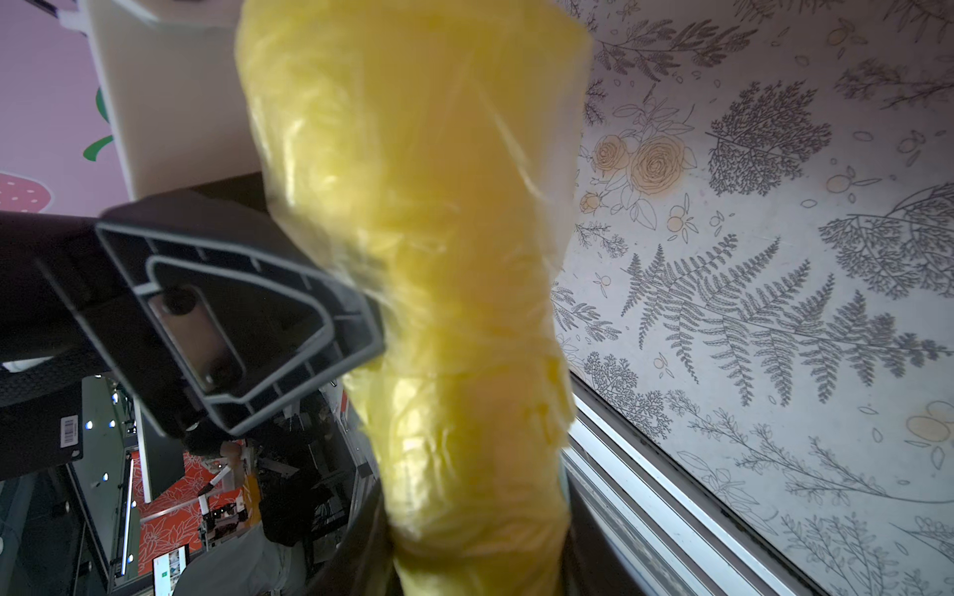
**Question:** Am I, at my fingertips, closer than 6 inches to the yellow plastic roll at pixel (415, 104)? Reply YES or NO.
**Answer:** YES

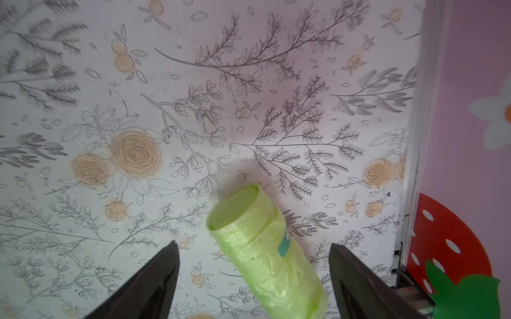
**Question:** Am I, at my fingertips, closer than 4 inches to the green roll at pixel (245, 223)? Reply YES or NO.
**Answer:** YES

